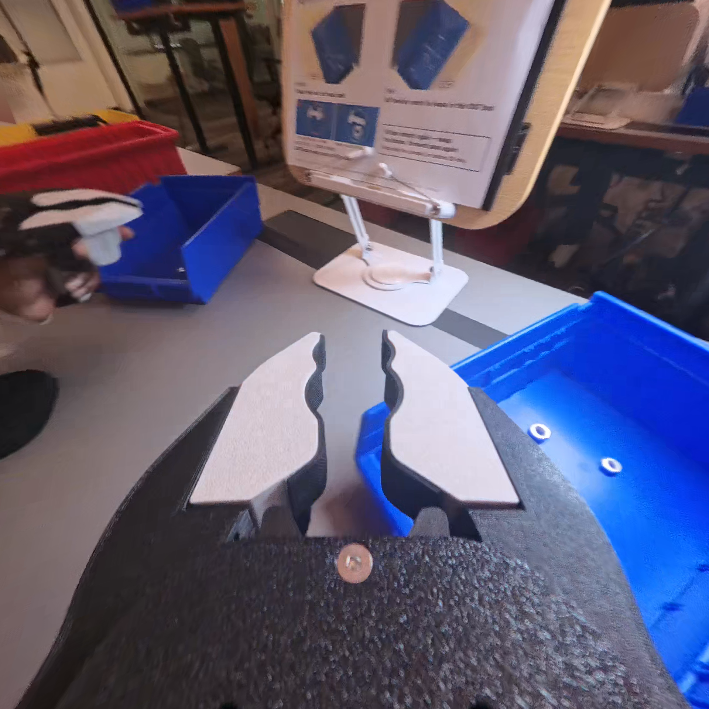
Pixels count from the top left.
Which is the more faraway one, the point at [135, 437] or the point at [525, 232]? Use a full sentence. When the point at [135, 437] and the point at [525, 232] are compared by camera distance, the farther is the point at [525, 232].
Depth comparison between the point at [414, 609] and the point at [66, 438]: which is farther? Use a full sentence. Of the point at [414, 609] and the point at [66, 438], the one with the larger depth is the point at [66, 438].
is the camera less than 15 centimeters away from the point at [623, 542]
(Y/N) N
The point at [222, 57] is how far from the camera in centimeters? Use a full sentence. From the viewpoint of this photo, the point at [222, 57] is 258.9 centimeters away.
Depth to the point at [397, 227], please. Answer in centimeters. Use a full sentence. The point at [397, 227] appears at a camera distance of 214.6 centimeters.
